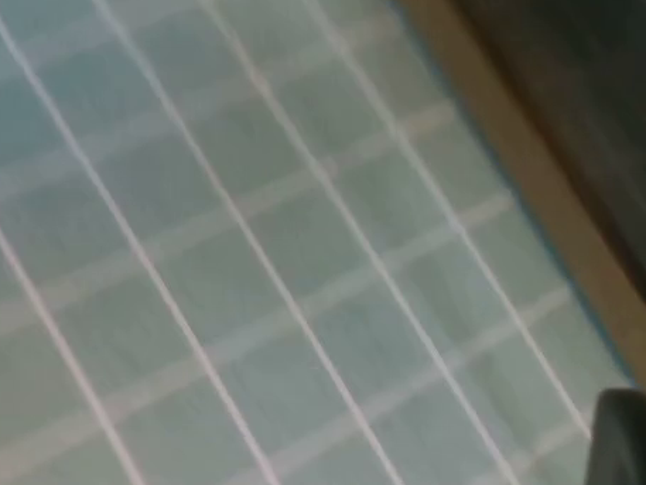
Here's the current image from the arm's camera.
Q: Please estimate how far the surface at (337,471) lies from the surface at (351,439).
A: Roughly 1.3 cm
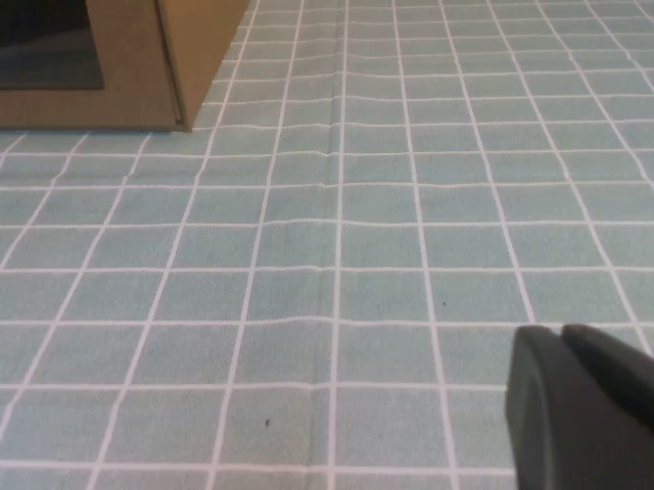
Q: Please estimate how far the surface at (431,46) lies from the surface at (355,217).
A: Roughly 26.2 cm
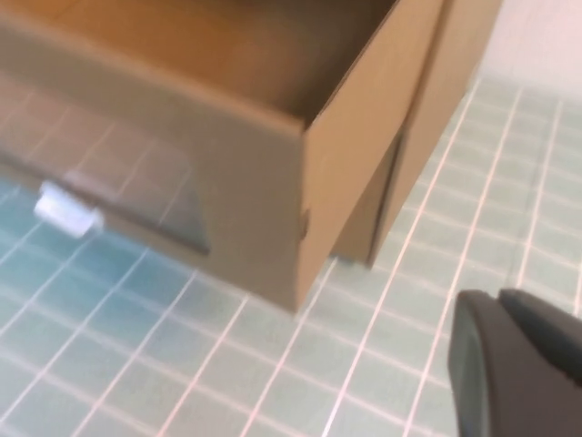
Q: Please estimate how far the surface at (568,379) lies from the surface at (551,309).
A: Roughly 2.6 cm
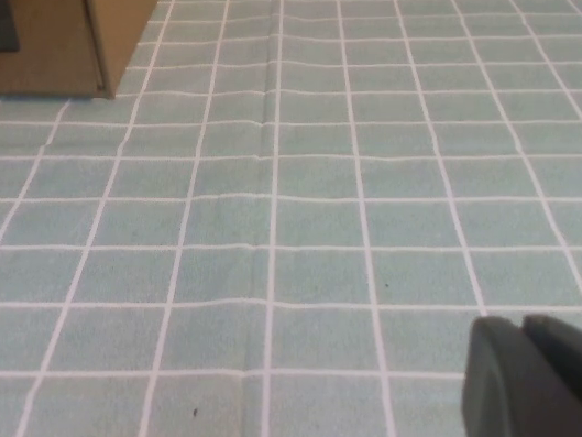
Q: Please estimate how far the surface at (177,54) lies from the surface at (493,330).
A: Roughly 44.3 cm
